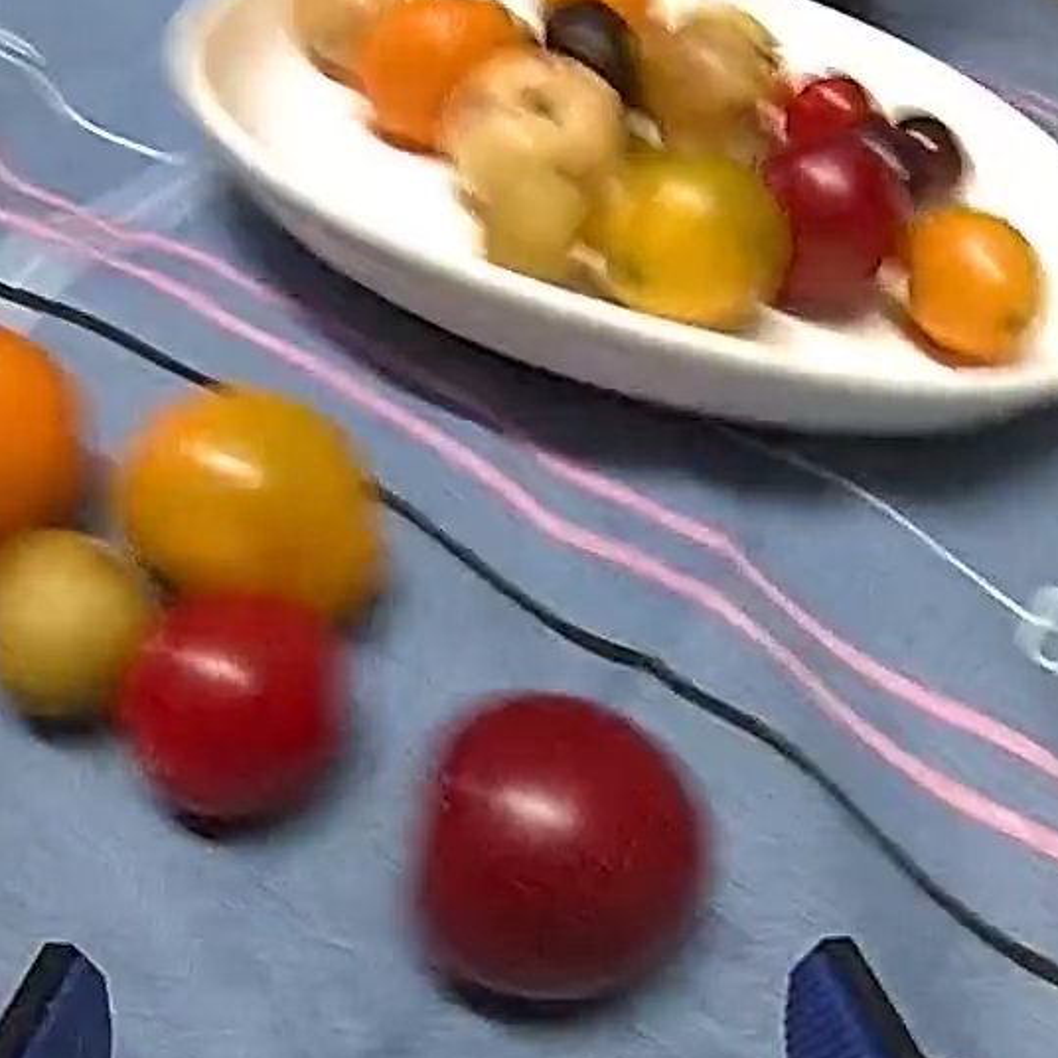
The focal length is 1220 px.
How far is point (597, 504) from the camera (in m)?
0.218
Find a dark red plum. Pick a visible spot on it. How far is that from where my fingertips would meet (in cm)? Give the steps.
Where the fingertips would meet: pixel (467, 985), depth ≈ 12.9 cm
Dark red plum: pixel (557, 845), depth ≈ 13.8 cm
Forward = object depth − fingertip depth = 13.8 − 12.9 = 0.9 cm
Right of the fingertips ≈ 1.0 cm
Down from the fingertips ≈ -1.4 cm
Distance = √(forward² + right² + down²) = √(0.9² + 1.0² + (-1.4)²) = 1.9 cm
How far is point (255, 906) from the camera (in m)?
0.160
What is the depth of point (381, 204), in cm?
26.9
